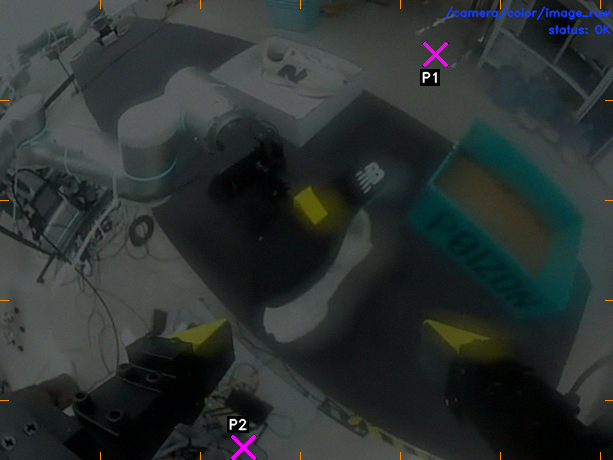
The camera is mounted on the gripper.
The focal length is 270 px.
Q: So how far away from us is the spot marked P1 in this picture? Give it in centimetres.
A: 201.3
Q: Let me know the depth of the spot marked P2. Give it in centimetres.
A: 80.9
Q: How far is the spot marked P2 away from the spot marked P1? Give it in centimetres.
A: 333.3
